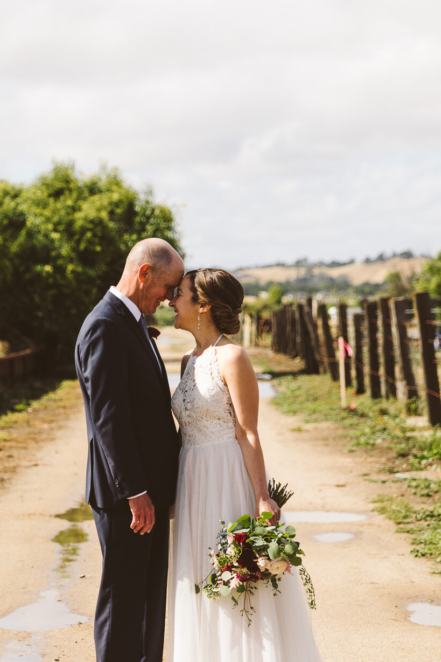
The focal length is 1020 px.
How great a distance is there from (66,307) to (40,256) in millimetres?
1652

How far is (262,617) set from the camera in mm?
4513

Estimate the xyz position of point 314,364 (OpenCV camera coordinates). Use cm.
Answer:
(269, 97, 2987)

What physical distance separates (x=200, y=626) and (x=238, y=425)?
90 cm

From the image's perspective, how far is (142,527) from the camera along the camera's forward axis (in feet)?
14.9

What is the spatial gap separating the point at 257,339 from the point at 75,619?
151ft

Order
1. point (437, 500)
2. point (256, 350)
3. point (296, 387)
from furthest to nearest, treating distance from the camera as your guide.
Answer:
1. point (256, 350)
2. point (296, 387)
3. point (437, 500)

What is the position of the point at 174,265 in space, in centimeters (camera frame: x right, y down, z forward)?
(-21, -30, 470)

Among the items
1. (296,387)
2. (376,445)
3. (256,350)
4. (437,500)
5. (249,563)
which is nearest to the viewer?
(249,563)

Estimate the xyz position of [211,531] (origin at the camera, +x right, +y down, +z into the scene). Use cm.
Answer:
(-4, 90, 467)

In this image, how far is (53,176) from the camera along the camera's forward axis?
36.8 m

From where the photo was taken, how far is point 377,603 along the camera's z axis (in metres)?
6.84

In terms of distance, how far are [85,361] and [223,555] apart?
3.44 feet

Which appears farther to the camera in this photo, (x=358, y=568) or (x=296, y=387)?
(x=296, y=387)

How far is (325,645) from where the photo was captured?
19.6ft

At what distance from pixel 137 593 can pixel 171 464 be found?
1.98 feet

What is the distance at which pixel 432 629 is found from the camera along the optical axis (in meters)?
6.25

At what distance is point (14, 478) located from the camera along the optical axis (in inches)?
465

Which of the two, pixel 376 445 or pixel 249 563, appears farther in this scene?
pixel 376 445

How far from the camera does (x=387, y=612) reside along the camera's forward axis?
21.8 feet

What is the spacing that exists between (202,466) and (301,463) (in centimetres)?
841

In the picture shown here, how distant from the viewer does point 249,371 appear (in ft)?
15.0
